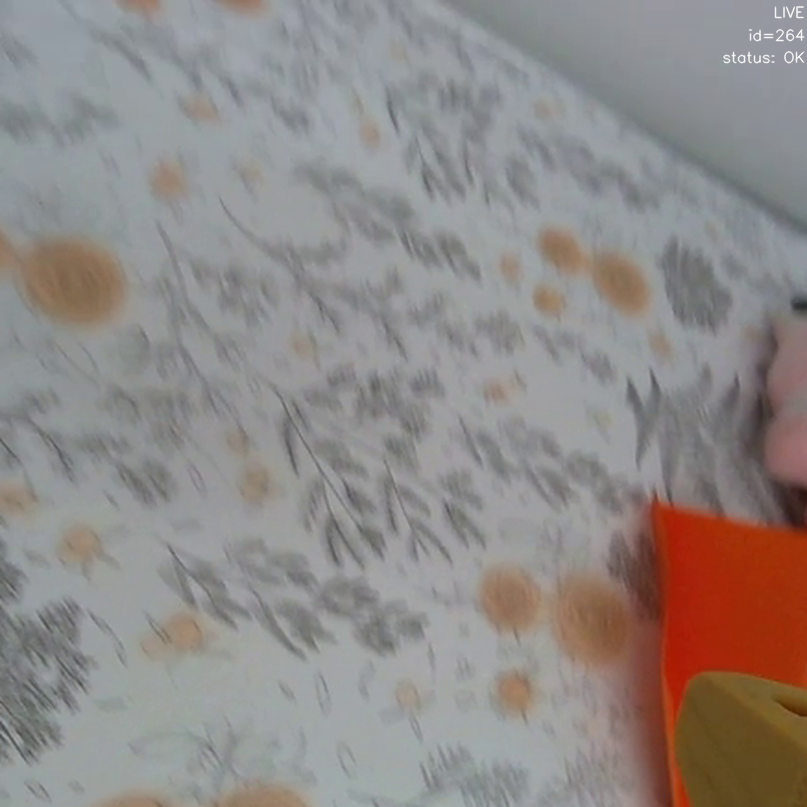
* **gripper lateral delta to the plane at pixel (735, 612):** Right by 17.1 cm.
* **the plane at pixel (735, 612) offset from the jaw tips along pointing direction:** 17.1 cm.
